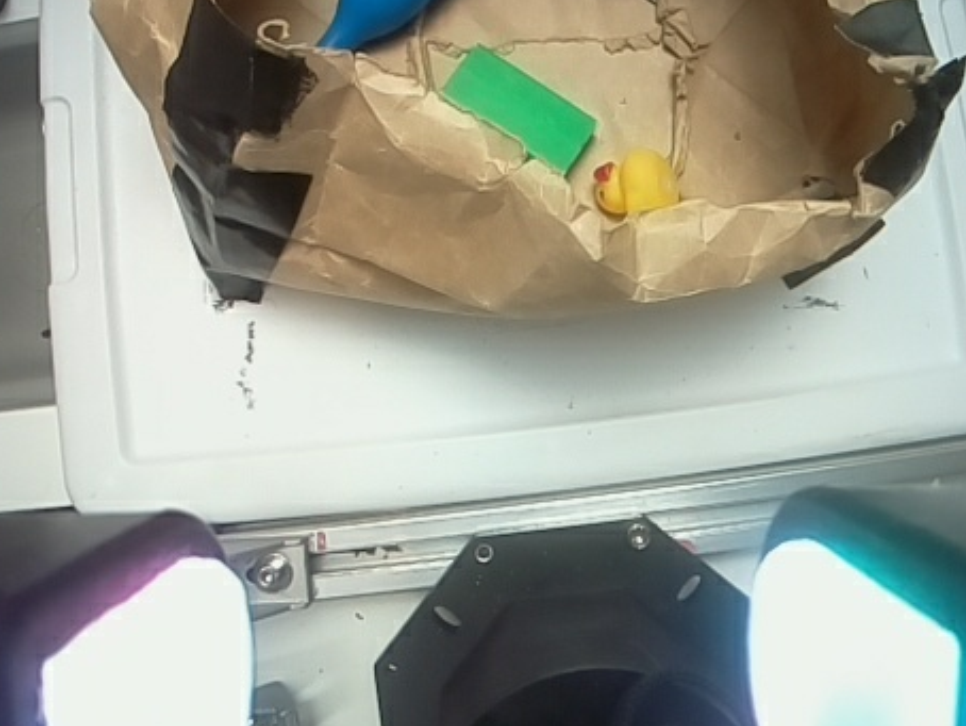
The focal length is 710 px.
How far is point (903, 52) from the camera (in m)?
0.18
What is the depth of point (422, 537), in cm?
28.7
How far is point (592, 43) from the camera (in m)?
0.30
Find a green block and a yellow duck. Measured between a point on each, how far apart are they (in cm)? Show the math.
Green block: pixel (486, 88), depth ≈ 28.6 cm
Yellow duck: pixel (643, 184), depth ≈ 27.3 cm
Gap in the image plane ≈ 7.4 cm
Depth gap = 28.6 - 27.3 = 1.3 cm
Distance = sqrt(gap in the image plane^2 + depth gap^2) = sqrt(7.4^2 + 1.3^2) = 7.5 cm
